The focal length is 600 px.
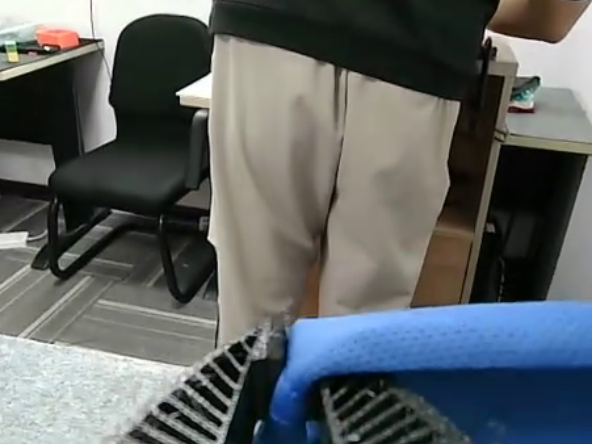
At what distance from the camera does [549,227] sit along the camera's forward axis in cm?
144.6

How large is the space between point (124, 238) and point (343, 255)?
1683mm

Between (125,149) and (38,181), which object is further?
(38,181)

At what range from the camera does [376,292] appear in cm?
78.7

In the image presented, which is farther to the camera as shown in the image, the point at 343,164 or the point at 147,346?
the point at 147,346

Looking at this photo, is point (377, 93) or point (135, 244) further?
point (135, 244)

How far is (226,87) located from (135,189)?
112.2cm

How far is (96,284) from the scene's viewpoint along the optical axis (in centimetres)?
201.9

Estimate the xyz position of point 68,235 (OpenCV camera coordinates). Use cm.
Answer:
(-81.7, 5.0, 218.2)

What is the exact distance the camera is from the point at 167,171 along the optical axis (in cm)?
185.5

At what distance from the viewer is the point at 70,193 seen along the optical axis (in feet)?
6.017

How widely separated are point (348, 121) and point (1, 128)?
6.666 feet

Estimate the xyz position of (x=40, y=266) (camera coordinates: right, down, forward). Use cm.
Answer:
(-89.4, 15.4, 212.1)

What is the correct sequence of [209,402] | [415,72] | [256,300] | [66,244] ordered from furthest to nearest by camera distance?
[66,244] → [256,300] → [415,72] → [209,402]

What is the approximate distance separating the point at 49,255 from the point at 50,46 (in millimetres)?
704

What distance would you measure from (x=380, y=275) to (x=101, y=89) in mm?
1794

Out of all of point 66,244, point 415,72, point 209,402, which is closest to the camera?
point 209,402

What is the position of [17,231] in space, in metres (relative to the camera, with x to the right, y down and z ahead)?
(-1.065, 0.038, 2.329)

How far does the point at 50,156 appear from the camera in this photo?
96.65 inches

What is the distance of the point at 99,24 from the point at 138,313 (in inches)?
41.02

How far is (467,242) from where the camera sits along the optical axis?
3.599 ft

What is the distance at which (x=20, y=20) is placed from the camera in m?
2.194

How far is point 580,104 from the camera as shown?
1.425 metres
